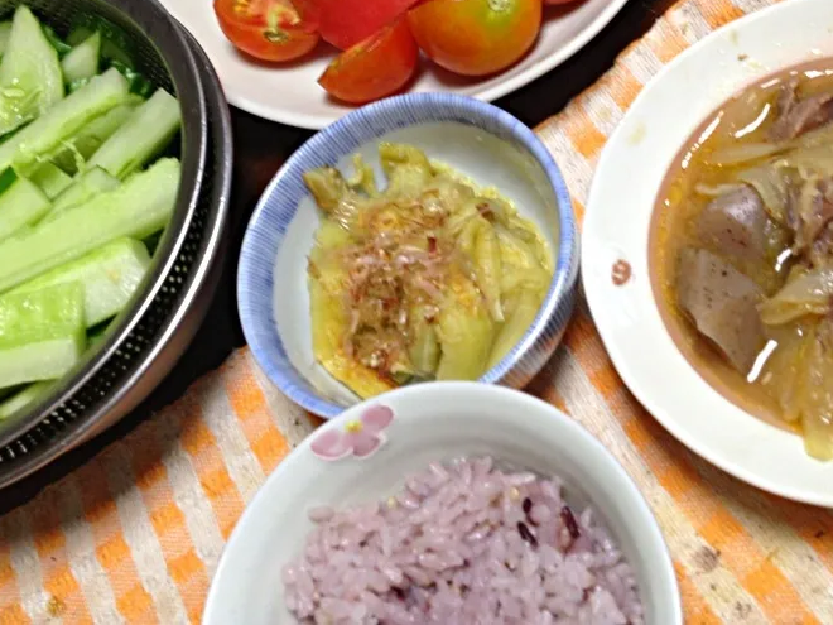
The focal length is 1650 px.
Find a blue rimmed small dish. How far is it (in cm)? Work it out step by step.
Location: (442, 142)
Opposite edges: (240, 308), (553, 159)
Size in pixels = sqrt((553 - 240)^2 + (308 - 159)^2) = 347 px
True size: about 11.7 cm
Depth = focal length * true size / size in pixels = 1650 * 11.7 / 347 = 55.6 cm
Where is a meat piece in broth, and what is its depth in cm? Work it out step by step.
Location: (721, 304)
Opposite edges: (685, 248), (755, 360)
Size in pixels = sqrt((755 - 685)^2 + (360 - 248)^2) = 132 px
True size: about 4.1 cm
Depth = focal length * true size / size in pixels = 1650 * 4.1 / 132 = 51.2 cm
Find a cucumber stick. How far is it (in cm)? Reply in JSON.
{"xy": [53, 126], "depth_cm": 58.5}
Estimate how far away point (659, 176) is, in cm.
54.4
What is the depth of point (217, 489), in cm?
55.3
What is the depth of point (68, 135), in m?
0.585
